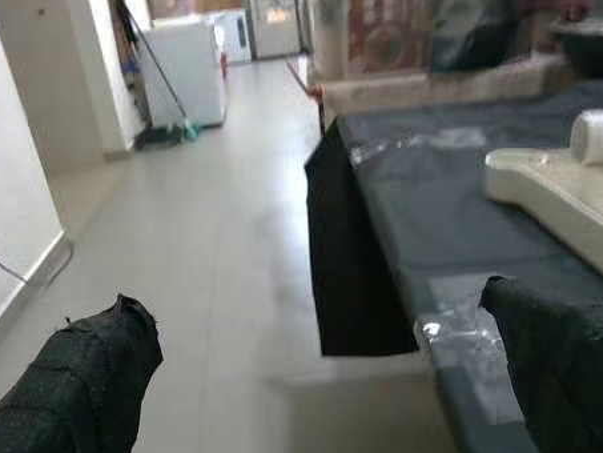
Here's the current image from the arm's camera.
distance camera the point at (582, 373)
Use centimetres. 7.7 centimetres
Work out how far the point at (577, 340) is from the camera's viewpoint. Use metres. 0.078 metres
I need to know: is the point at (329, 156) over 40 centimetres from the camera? yes
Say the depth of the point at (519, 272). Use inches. 15.5 inches
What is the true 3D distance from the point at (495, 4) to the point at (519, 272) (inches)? 38.7 inches
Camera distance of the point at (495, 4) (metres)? 1.194 metres
